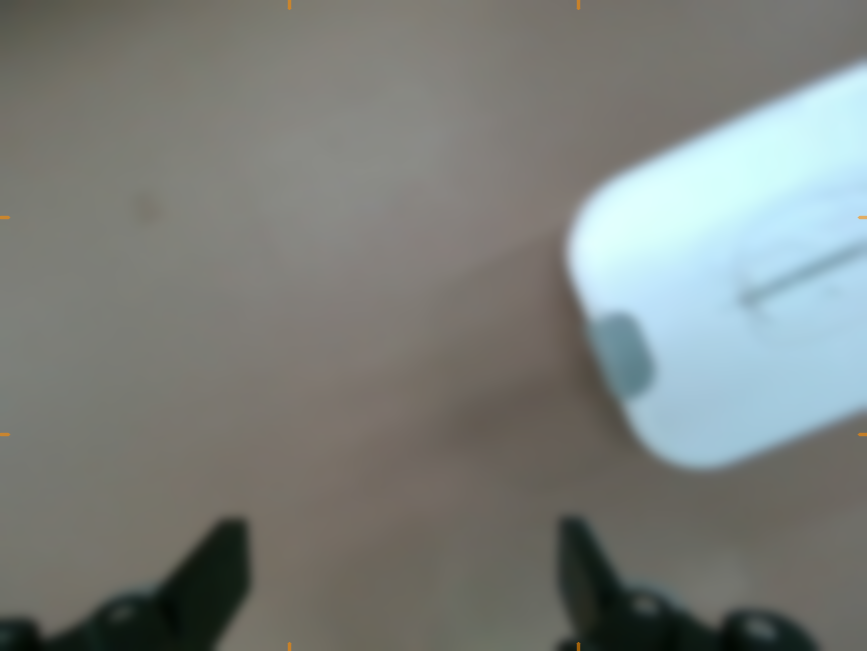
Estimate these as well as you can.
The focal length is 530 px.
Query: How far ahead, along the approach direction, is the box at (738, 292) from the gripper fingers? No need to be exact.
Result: 21 cm
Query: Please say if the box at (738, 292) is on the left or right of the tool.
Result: right
